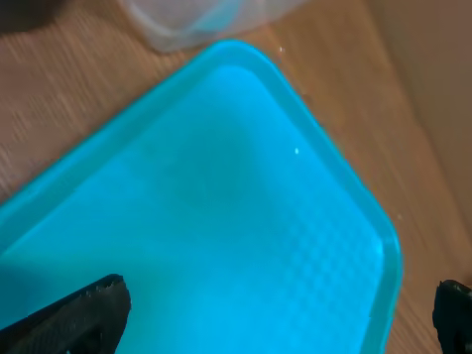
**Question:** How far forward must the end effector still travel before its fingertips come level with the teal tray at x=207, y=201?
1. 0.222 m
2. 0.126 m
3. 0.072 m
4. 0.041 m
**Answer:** 2.

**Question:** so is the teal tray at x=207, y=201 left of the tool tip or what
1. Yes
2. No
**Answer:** 1.

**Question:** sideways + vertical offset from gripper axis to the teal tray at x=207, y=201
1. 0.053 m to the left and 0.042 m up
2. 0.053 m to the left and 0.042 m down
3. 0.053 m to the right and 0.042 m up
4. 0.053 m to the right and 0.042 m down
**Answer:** 2.

